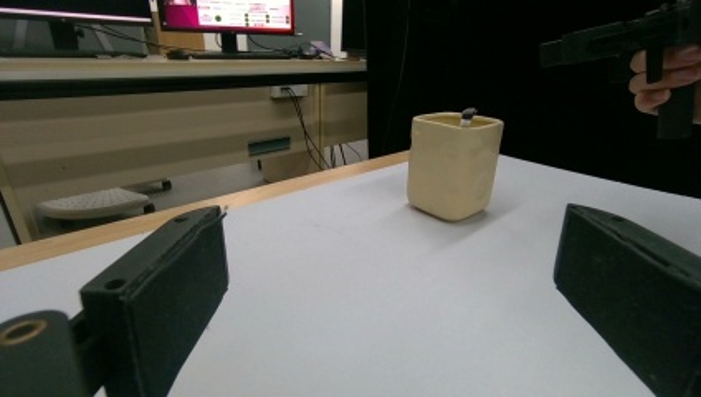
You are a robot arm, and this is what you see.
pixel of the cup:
column 453, row 164
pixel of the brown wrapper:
not found
